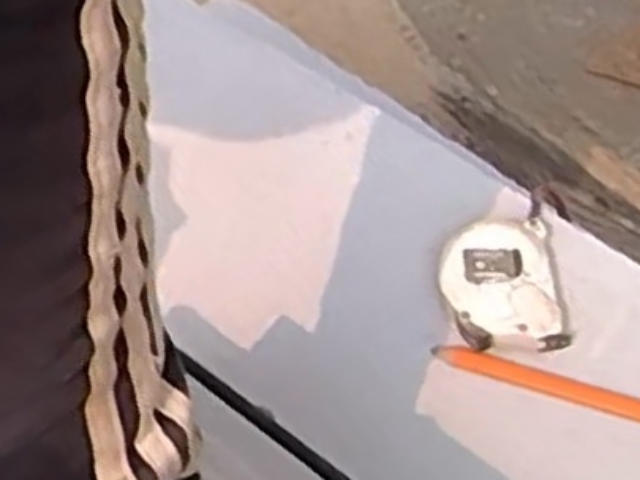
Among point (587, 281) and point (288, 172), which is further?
point (288, 172)

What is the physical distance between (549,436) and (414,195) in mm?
170

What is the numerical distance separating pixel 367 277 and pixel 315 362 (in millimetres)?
62

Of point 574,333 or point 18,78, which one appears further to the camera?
point 574,333

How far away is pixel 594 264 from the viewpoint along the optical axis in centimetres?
66.9

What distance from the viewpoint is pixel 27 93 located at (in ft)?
0.78

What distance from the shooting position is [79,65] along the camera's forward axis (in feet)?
0.78

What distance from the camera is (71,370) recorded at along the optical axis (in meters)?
0.30

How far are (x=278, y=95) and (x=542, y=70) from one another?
848 mm

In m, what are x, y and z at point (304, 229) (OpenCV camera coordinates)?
(-0.010, -0.006, 0.716)

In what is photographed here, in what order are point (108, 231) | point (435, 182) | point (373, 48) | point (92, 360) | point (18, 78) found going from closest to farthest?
point (18, 78), point (108, 231), point (92, 360), point (435, 182), point (373, 48)

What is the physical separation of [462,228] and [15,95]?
46.4 cm

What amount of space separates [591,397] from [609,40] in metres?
1.00

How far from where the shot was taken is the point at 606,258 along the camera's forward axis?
67.5 centimetres

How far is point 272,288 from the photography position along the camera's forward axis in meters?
0.70

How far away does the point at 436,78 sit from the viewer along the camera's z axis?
3.643ft

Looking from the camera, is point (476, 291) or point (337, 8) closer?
point (476, 291)

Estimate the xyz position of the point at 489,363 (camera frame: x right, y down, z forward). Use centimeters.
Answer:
(9.6, 7.0, 65.5)

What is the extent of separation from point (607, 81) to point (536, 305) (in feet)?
3.15

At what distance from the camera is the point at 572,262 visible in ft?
2.19

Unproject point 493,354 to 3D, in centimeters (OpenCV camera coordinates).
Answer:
(9.9, 6.5, 65.4)

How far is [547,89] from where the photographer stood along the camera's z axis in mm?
1509

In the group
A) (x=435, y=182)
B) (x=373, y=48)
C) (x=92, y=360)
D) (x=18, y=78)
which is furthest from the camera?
(x=373, y=48)
